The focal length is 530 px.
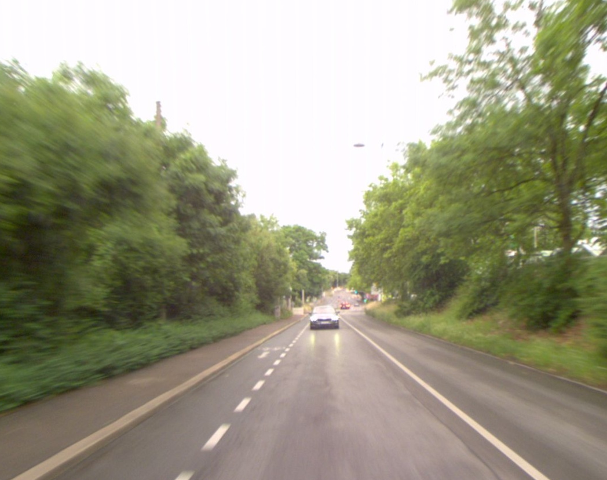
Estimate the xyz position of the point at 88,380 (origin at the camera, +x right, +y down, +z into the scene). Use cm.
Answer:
(-366, 242, 891)

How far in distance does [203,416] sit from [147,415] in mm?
791

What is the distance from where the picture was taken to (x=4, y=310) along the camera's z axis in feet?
25.3

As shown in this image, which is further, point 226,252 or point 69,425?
point 226,252

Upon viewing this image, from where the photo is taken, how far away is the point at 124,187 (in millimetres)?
9006

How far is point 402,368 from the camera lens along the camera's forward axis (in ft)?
40.4

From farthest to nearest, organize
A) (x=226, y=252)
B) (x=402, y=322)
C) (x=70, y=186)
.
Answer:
(x=402, y=322) > (x=226, y=252) > (x=70, y=186)

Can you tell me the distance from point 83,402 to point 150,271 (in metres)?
5.79

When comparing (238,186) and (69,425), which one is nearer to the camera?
(69,425)

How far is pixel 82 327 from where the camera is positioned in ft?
37.5

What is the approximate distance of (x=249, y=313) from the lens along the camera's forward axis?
109 ft

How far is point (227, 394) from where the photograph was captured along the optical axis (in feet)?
32.1

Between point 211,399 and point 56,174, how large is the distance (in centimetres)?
444

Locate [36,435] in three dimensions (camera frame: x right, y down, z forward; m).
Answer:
(-3.22, 2.36, 6.21)

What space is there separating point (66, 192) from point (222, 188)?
482 inches

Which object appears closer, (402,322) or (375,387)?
(375,387)

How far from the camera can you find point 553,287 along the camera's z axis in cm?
1631

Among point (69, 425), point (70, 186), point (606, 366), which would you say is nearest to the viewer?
point (69, 425)

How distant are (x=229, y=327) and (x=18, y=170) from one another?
1684 centimetres

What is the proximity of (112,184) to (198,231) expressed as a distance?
962 centimetres

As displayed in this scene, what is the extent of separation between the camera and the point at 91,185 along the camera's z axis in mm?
8287

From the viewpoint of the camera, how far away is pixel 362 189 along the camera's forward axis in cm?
4251

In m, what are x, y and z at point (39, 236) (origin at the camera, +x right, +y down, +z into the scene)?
(-4.35, -0.02, 8.93)
